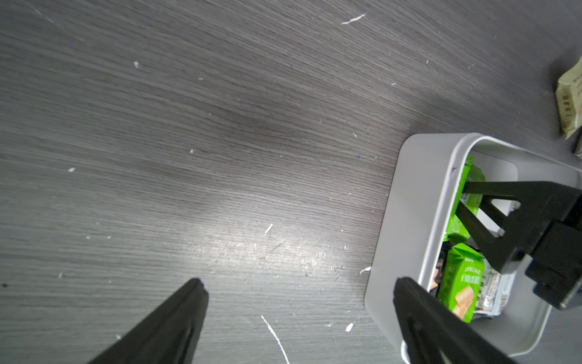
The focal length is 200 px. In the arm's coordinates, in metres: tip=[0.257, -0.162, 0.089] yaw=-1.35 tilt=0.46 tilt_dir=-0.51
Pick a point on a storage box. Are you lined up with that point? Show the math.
Storage box: at (433, 154)
Spot straight below the gripper: (263, 230)
Gap right in the image ≈ 0.129 m
Gap up in the image ≈ 0.058 m
Image right, in the arm's axes = (cos(yaw), sin(yaw)) = (cos(-1.35), sin(-1.35)) = (0.219, -0.976)
Image up, in the arm's axes = (-sin(yaw), cos(yaw)) = (0.976, 0.219)
Move = gap right × image right + gap up × image up = 0.129 × (0.219, -0.976) + 0.058 × (0.976, 0.219) = (0.085, -0.113) m
Goal = tip + move = (0.257, -0.162) + (0.085, -0.113) = (0.342, -0.275) m
Length of the move = √(0.085² + (-0.113)²) = 0.141 m
Lined up (within 0.02 m)? 0.141 ≥ 0.02, so no
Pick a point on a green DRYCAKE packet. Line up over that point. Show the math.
Green DRYCAKE packet: at (457, 296)
Spot straight below the gripper: (263, 230)
Gap right in the image ≈ 0.183 m
Gap up in the image ≈ -0.073 m
Image right, in the arm's axes = (cos(yaw), sin(yaw)) = (cos(-1.35), sin(-1.35)) = (0.219, -0.976)
Image up, in the arm's axes = (-sin(yaw), cos(yaw)) = (0.976, 0.219)
Move = gap right × image right + gap up × image up = 0.183 × (0.219, -0.976) + (-0.073) × (0.976, 0.219) = (-0.031, -0.195) m
Goal = tip + move = (0.257, -0.162) + (-0.031, -0.195) = (0.226, -0.357) m
Length of the move = √((-0.031)² + (-0.195)²) = 0.197 m
Lined up before the move (within 0.02 m)? 0.197 ≥ 0.02, so no
